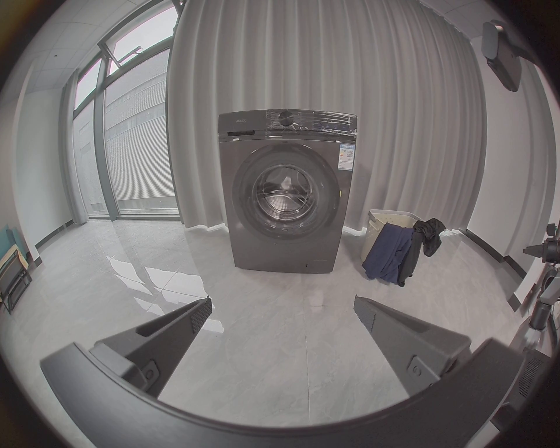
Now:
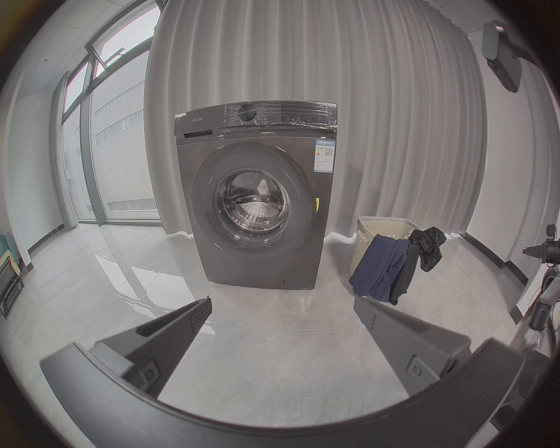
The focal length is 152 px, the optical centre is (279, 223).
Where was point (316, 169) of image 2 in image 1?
[339, 167]
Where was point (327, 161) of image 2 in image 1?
[349, 161]
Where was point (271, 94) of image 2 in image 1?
[292, 99]
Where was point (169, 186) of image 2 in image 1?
[192, 181]
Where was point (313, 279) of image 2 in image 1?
[331, 263]
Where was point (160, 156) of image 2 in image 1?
[183, 153]
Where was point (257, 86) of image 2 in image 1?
[278, 92]
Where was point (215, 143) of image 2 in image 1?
[256, 142]
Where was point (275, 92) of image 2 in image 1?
[296, 98]
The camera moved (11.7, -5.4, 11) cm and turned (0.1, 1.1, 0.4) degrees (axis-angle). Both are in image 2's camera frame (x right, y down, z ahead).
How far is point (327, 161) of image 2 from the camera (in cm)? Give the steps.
Same point in image 1: (349, 161)
Lens distortion: too large to triangulate
Depth ≈ 48.5 cm
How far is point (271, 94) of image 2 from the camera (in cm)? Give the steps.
Same point in image 1: (292, 99)
Lens distortion: too large to triangulate
Depth ≈ 78.6 cm
